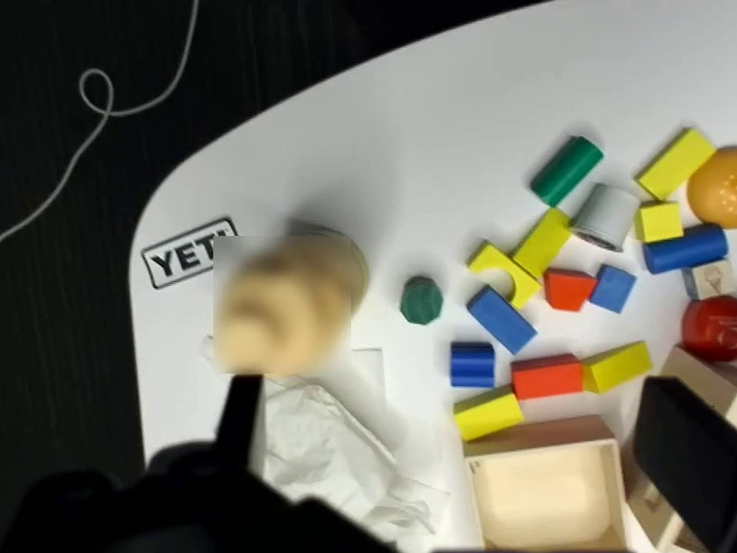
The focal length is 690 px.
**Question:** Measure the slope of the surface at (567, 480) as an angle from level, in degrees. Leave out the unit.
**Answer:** 1

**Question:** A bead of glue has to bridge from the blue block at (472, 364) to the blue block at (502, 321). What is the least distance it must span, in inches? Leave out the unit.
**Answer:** 0.4

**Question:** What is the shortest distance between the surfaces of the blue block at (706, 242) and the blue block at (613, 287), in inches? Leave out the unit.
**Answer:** 0.5

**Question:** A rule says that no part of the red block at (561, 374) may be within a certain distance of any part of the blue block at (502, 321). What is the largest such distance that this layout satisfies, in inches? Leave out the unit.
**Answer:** 0.6

